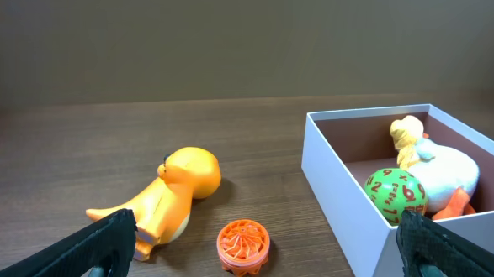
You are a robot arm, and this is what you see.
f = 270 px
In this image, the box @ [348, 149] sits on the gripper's right.
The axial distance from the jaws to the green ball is 15.3 cm.
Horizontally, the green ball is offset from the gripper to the right.
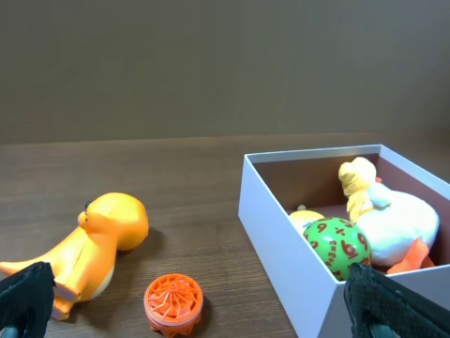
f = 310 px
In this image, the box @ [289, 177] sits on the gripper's right.
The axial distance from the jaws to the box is 27.4 cm.
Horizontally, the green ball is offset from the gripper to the right.
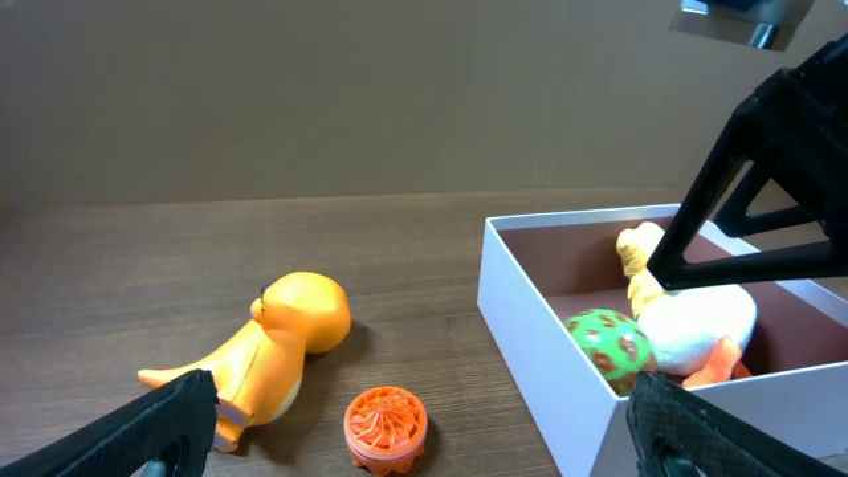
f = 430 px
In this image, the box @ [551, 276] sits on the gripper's right.
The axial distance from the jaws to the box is 27.8 cm.
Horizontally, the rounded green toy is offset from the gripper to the right.
